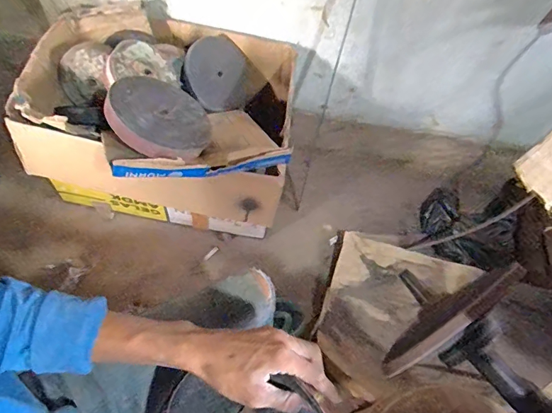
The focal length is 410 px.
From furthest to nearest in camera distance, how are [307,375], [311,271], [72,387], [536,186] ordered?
1. [311,271]
2. [72,387]
3. [307,375]
4. [536,186]

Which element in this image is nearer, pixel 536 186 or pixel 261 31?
pixel 536 186

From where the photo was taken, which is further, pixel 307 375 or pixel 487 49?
pixel 487 49

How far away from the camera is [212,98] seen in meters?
1.079

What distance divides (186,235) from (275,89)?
0.466 meters

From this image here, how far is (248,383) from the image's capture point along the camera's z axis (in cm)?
37.2

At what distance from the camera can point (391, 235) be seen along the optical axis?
1229 millimetres

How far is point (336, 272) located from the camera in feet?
3.752

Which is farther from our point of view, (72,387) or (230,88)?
(230,88)

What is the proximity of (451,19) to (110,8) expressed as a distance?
2.517ft

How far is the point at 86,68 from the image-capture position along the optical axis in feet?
2.933

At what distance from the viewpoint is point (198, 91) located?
1.049 metres

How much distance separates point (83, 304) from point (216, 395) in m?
0.174

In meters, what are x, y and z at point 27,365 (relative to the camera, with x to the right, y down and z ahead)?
(-0.224, 0.144, 0.348)

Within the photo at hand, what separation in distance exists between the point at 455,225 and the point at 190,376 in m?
1.013

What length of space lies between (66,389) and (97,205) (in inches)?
26.04

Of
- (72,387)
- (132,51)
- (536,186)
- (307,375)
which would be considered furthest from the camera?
(132,51)

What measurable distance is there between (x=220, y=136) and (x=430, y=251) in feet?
2.314

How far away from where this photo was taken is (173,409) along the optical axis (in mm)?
448

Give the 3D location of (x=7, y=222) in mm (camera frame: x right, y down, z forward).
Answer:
(-762, 45, 1111)

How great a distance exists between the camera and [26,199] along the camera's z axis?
110.5cm

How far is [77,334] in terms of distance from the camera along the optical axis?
0.349 meters

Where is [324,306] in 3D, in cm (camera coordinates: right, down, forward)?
(12.2, 26.3, 108.4)
